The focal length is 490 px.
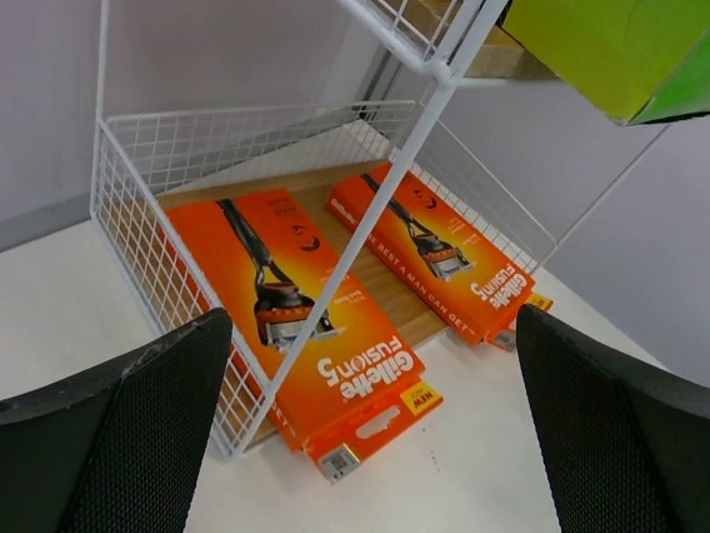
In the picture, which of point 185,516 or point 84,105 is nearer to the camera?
point 185,516

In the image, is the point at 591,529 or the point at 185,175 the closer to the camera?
the point at 591,529

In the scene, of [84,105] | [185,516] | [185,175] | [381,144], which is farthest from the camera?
[381,144]

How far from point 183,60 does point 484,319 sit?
0.287m

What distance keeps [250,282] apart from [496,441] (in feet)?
0.680

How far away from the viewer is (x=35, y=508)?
6.8 centimetres

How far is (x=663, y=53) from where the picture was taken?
0.107 m

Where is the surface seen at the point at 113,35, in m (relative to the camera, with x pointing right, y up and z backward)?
(-0.141, 0.134, -0.284)

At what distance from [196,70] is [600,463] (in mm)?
354

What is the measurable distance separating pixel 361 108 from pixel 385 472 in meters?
0.411

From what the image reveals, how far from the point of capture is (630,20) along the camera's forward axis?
0.110 m

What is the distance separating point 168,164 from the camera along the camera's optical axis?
14.98 inches

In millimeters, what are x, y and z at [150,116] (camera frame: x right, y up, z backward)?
(-137, 100, -330)

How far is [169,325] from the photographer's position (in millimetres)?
305

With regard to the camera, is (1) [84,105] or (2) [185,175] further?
(2) [185,175]

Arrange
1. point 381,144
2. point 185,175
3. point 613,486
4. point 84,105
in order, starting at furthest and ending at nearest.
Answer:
point 381,144 → point 185,175 → point 84,105 → point 613,486

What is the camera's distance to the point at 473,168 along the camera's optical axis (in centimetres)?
58.1

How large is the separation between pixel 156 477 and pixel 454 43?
0.376 feet

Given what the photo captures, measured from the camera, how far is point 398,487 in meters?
0.298

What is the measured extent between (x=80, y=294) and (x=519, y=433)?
31.3cm

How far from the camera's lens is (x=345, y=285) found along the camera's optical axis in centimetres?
34.1

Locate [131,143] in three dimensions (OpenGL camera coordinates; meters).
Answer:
(-0.157, 0.087, -0.348)

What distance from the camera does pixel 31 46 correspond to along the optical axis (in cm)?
25.4
